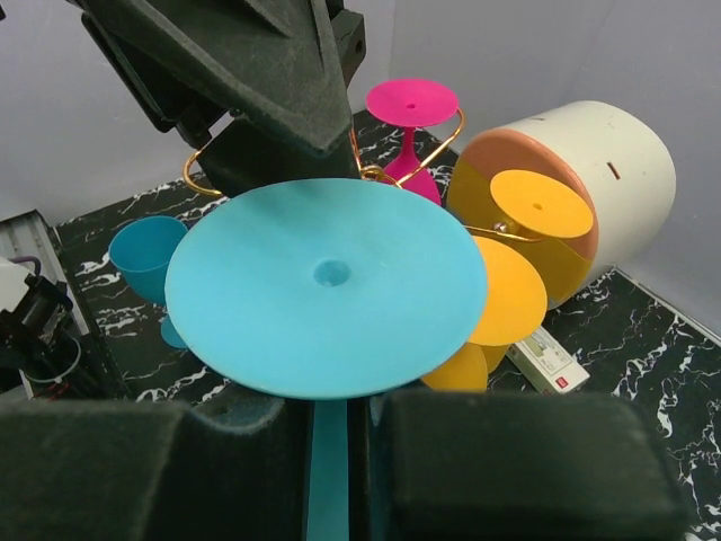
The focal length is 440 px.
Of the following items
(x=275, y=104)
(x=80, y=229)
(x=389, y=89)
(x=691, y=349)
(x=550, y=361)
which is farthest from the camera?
(x=80, y=229)

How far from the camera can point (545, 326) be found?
0.640 meters

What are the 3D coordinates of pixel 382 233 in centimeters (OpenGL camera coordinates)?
(0.5, 1.0, -11.2)

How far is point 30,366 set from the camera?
483 mm

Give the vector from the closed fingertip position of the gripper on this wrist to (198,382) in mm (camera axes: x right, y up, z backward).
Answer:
(-196, -119, -406)

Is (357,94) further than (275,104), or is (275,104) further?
(357,94)

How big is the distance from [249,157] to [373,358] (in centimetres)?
10.6

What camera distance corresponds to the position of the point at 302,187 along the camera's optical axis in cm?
12.6

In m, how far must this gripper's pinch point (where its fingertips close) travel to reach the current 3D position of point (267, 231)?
0.048

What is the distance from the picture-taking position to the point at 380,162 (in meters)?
0.855

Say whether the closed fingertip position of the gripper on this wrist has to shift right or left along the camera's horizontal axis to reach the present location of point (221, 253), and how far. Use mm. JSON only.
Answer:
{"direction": "left", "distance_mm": 25}

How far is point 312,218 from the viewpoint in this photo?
0.117m

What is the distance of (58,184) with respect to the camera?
71.0 cm

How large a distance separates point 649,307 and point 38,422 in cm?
79.1

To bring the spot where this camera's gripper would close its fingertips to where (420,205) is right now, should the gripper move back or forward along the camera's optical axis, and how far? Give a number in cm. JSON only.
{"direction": "back", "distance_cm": 2.9}

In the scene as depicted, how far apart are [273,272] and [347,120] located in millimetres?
41

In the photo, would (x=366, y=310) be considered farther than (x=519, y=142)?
No

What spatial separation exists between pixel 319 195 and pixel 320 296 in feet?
0.125

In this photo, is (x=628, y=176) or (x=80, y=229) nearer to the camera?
(x=628, y=176)

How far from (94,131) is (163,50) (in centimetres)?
70.9

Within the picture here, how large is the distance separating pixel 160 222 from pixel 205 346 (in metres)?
0.470

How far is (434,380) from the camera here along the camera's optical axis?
0.292 metres

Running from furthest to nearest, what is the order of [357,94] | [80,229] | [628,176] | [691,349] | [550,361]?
[357,94], [80,229], [691,349], [550,361], [628,176]

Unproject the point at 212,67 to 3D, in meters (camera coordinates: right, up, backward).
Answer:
(-0.036, 0.051, -0.107)

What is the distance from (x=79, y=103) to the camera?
0.652m

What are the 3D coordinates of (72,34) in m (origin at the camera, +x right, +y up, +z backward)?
(-0.391, 0.325, -0.593)

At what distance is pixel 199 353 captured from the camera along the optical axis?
85 mm
